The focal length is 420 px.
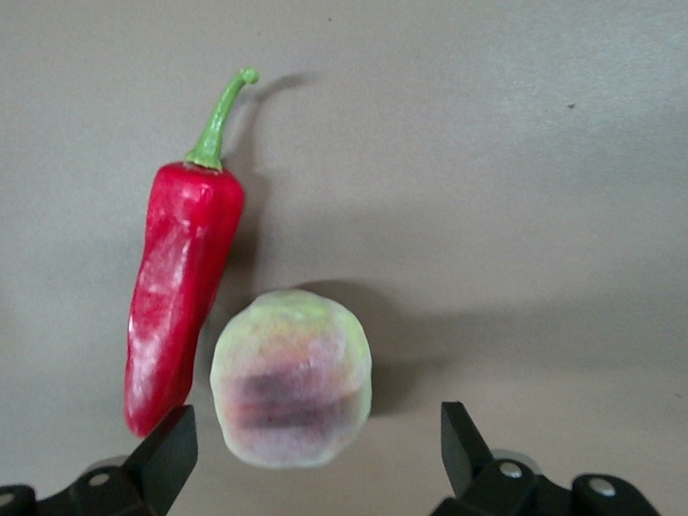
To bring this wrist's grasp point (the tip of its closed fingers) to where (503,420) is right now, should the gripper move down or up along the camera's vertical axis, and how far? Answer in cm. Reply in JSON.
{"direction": "down", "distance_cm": 2.1}

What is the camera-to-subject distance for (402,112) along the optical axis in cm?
18.8

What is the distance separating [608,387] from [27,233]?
0.319m

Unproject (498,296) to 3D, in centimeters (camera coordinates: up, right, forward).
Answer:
(-1.7, 7.2, 19.6)

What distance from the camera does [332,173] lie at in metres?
0.199

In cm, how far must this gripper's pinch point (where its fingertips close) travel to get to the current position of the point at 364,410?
2.3

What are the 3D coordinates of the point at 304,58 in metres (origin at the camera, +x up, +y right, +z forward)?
(0.093, -0.019, 0.191)

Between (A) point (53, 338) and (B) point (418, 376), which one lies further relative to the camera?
(A) point (53, 338)

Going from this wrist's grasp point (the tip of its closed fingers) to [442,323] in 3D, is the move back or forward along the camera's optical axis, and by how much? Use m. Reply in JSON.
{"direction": "forward", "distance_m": 0.040}

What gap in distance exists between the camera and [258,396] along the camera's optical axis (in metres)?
0.159

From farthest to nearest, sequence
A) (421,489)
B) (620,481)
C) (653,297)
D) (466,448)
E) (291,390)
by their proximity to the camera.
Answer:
1. (421,489)
2. (653,297)
3. (291,390)
4. (466,448)
5. (620,481)

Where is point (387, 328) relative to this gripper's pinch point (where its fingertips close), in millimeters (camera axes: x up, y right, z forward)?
(25, 31, 46)

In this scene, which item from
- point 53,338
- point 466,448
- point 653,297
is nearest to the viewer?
point 466,448

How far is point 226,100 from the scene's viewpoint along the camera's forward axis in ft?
0.599

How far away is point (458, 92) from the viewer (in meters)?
0.182

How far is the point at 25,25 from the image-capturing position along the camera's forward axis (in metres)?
0.211

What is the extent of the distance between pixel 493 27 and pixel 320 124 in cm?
8.5

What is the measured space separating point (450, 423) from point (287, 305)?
0.080m

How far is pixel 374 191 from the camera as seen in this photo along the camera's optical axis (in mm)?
197

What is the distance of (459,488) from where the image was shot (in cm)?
12.2

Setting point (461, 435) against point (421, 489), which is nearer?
point (461, 435)

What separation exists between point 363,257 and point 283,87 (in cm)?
8.9

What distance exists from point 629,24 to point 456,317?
0.142 meters

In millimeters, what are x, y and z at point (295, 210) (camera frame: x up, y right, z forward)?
(24, -25, 206)

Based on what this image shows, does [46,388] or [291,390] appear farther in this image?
[46,388]

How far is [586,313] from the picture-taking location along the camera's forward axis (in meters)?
0.191

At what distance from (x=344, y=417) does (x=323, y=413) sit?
10 millimetres
